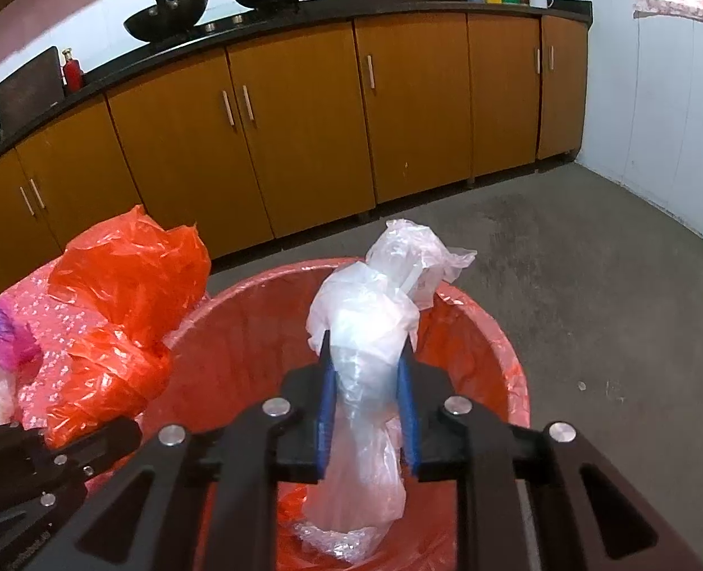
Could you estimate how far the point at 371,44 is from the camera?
84.3cm

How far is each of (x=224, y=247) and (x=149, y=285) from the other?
104.0 centimetres

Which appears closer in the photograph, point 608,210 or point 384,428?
point 384,428

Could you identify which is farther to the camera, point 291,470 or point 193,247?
point 193,247

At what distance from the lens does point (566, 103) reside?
116.4 cm

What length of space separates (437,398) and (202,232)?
43.34 inches

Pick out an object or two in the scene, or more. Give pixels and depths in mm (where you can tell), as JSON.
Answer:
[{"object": "purple wrapper", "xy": [4, 334]}, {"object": "red basket", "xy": [492, 357], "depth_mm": 216}, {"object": "clear plastic bag", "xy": [369, 362]}]

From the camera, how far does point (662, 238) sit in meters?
0.91

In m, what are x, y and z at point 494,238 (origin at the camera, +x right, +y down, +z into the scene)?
(0.483, -0.154, 1.083)

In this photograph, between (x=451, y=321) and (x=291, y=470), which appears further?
(x=451, y=321)

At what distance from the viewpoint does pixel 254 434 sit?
7.0cm

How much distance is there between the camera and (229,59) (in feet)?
2.47

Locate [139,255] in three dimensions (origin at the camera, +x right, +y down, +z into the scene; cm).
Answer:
(-8.7, -1.1, 12.2)

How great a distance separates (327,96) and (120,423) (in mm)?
1005

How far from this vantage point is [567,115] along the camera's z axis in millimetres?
1208

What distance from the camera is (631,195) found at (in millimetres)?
1148

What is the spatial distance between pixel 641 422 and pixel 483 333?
2.219 ft

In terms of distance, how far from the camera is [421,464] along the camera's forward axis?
0.07 meters
